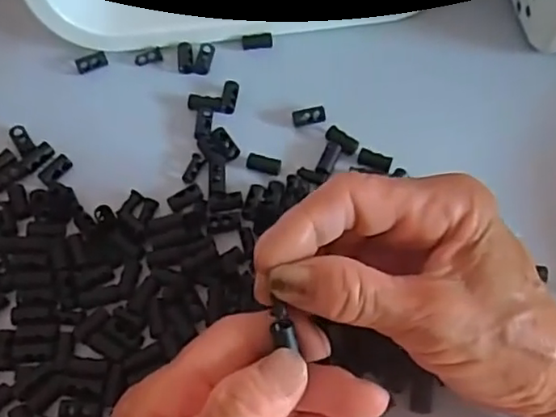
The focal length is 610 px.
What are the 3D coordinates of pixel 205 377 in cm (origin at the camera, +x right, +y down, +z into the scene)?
(-2.6, 6.0, 21.5)

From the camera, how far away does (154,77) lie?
35.9 cm

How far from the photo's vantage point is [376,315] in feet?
0.662

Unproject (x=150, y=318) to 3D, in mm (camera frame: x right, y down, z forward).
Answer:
(-60, 51, 285)

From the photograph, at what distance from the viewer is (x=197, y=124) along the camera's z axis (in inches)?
13.26

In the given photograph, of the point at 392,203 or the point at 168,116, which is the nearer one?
the point at 392,203

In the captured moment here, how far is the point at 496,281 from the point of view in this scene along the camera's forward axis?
0.209 m

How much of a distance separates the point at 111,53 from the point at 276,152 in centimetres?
12.0

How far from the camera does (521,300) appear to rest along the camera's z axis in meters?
0.208

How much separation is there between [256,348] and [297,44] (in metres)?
0.209

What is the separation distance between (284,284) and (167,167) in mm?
143

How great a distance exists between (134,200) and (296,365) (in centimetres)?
14.4

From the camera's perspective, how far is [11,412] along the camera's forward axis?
0.263 metres

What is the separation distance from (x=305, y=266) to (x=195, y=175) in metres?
0.134

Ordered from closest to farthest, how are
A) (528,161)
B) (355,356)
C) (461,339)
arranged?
(461,339)
(355,356)
(528,161)

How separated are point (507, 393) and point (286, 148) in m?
0.174

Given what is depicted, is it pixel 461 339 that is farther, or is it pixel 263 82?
pixel 263 82

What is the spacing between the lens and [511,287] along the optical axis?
0.689 feet

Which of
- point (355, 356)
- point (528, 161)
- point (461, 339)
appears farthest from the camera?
point (528, 161)

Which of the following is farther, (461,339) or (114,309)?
(114,309)

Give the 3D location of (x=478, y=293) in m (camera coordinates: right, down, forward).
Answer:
(0.067, 0.029, 0.206)

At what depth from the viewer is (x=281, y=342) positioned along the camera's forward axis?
8.57 inches

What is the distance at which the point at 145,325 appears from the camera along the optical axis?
0.285 meters
